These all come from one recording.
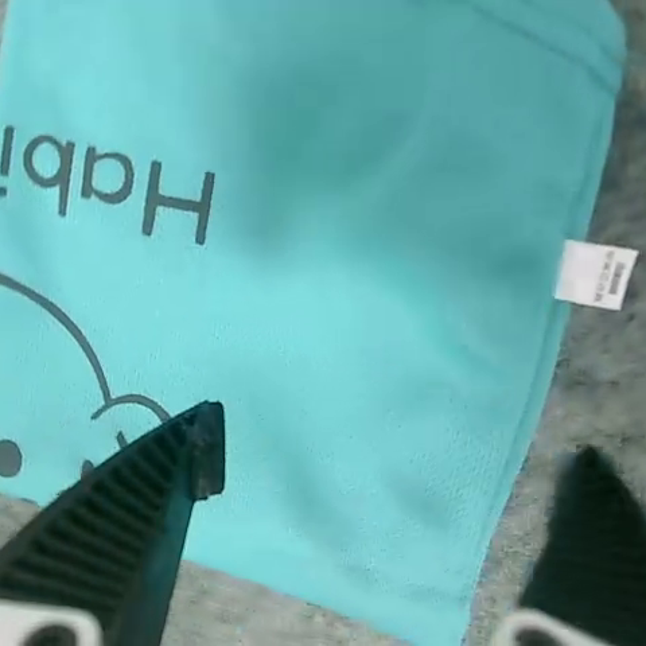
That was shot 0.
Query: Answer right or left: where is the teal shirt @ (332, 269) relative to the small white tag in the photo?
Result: left
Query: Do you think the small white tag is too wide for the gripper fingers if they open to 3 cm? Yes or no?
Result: no
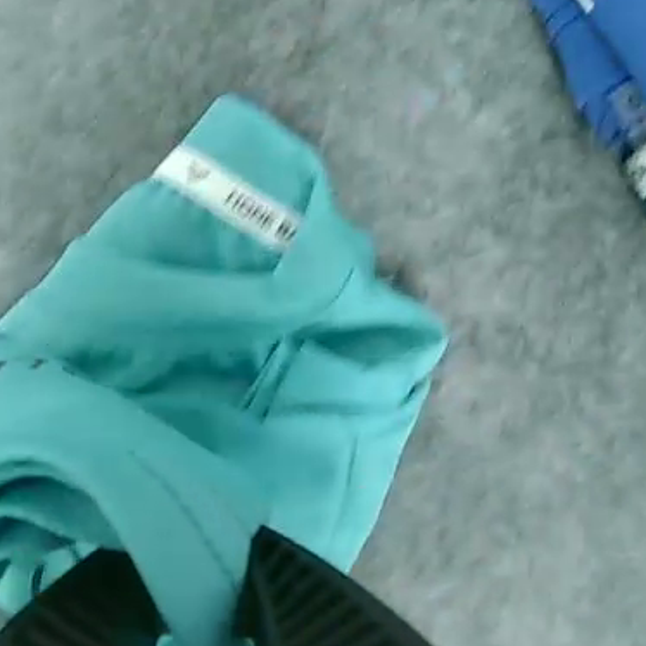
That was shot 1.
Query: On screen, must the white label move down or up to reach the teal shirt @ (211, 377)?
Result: down
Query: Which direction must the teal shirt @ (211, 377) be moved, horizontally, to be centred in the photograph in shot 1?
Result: right
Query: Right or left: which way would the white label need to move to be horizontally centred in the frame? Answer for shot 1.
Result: right
